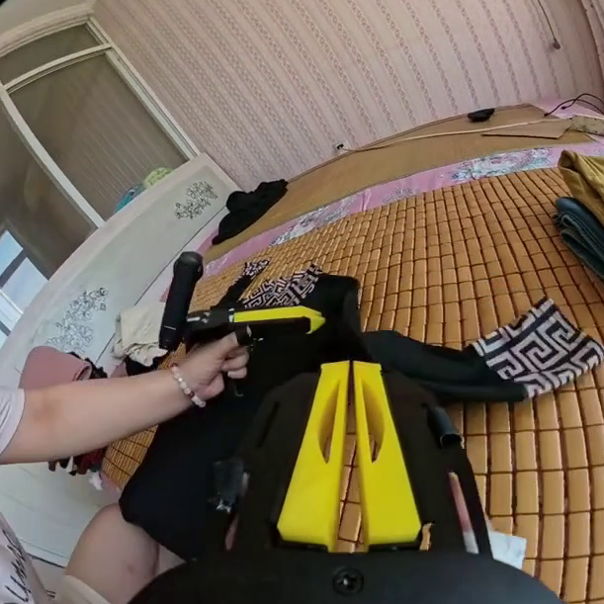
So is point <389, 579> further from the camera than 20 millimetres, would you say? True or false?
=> true
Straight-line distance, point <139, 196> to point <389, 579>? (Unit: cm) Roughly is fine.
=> 193 centimetres
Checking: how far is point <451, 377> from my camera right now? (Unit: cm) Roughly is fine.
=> 26 centimetres
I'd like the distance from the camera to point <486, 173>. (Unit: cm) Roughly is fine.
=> 61 centimetres
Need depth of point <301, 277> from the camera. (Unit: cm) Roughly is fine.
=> 66 centimetres
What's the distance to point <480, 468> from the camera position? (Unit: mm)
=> 192 millimetres
